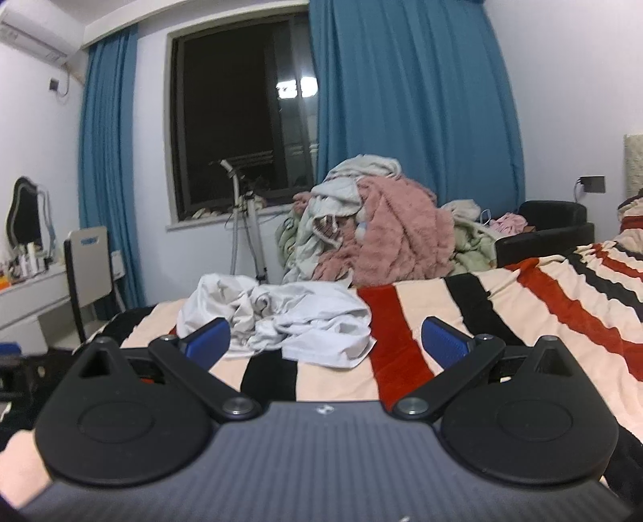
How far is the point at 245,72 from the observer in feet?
5.761

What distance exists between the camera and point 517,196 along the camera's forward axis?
180.6cm

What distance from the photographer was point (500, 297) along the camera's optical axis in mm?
573

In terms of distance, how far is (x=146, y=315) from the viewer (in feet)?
2.096

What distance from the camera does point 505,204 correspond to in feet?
5.935

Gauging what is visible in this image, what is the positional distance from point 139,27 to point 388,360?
2.690 metres

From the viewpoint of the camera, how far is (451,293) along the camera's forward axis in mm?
629

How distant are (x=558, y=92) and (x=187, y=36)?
8.397 feet

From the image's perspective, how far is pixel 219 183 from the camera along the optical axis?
186.8cm

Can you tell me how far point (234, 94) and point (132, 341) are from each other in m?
1.797

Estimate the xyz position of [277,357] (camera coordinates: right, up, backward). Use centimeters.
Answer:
(-8.1, -17.5, -46.0)

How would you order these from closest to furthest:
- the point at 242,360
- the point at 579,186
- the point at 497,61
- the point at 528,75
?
1. the point at 242,360
2. the point at 579,186
3. the point at 528,75
4. the point at 497,61

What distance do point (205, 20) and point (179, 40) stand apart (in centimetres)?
25.7

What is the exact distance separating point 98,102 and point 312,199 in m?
1.781

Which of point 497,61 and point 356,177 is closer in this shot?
point 356,177

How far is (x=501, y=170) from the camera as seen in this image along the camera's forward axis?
69.43 inches

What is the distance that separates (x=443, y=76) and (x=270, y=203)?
1.429 metres

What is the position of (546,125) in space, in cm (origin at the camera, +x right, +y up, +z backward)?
(138.5, 78.5, -140.4)

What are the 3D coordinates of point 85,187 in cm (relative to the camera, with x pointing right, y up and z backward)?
(-166.8, 42.9, -153.1)

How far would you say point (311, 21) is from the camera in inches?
60.93

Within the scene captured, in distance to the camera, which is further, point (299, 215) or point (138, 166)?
point (138, 166)

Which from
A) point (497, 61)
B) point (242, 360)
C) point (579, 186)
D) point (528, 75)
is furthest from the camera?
point (497, 61)

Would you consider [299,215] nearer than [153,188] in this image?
Yes
